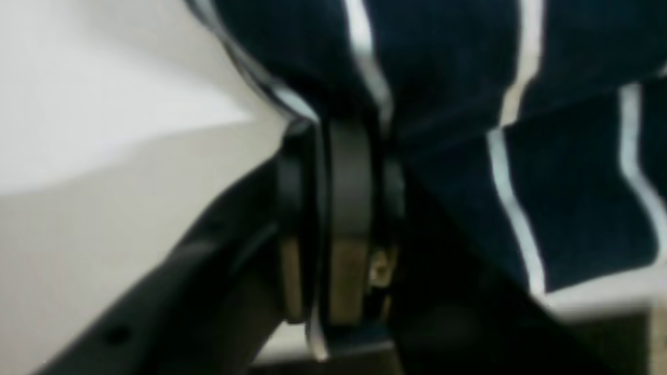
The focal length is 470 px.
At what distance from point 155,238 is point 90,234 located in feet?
0.066

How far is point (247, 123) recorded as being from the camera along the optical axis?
0.111 m

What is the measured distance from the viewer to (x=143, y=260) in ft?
0.451

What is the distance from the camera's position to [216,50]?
0.339 feet

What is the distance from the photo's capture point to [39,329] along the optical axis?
0.160 metres

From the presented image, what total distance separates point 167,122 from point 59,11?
3.3 cm

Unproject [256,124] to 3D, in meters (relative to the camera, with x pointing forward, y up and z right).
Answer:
(0.111, 0.015, -0.018)

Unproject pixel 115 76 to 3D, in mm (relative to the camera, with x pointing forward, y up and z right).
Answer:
(111, 26, -52)

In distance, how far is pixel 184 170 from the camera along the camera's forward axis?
0.121 meters

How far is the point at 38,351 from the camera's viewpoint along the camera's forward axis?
167mm

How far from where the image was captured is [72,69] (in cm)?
11.2

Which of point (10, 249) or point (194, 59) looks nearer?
point (194, 59)

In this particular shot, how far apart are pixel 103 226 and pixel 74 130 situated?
0.096 feet

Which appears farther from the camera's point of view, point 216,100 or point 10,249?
point 10,249

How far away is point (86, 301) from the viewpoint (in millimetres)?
150

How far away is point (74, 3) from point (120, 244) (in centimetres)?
6.6

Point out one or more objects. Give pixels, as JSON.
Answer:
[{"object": "T-shirt", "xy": [550, 36]}]
